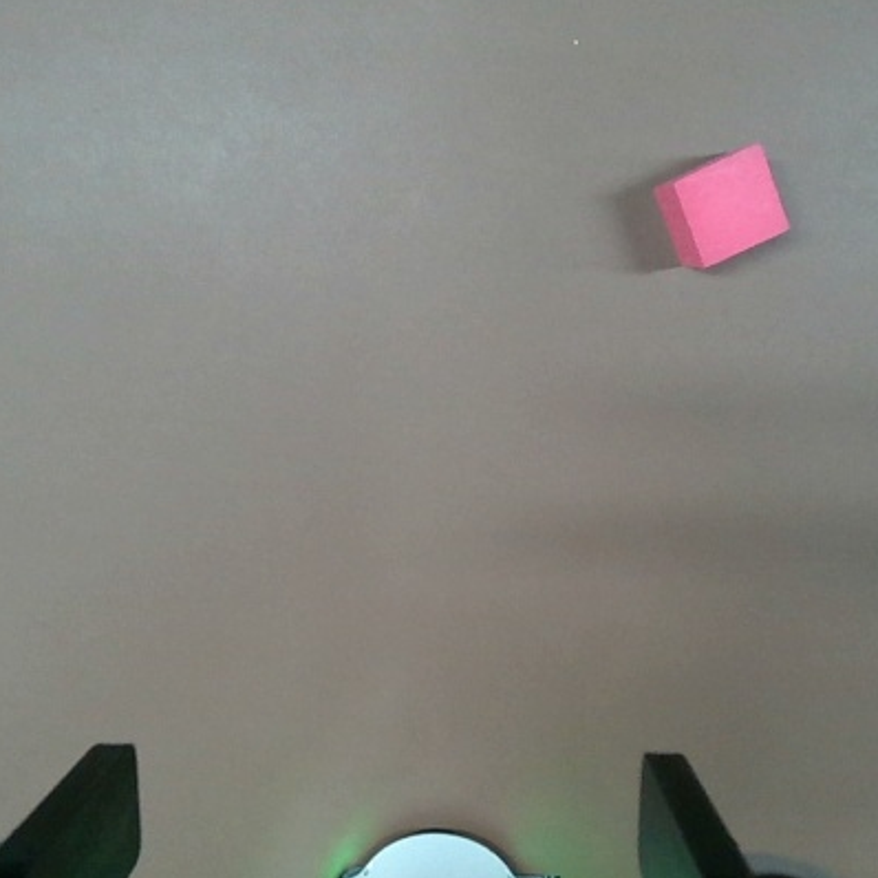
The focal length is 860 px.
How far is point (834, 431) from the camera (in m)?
0.644
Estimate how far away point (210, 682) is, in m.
0.712
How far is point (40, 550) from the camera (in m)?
0.686
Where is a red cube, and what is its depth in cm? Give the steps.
Location: (724, 208)
Opposite edges: (669, 231), (775, 186)
Apparent size = √((775 − 669)² + (231 − 186)²) = 115 px
Real size ≈ 7.1 cm
Depth = focal length × real size ÷ apparent size = 860 × 7.1 ÷ 115 = 53.1 cm
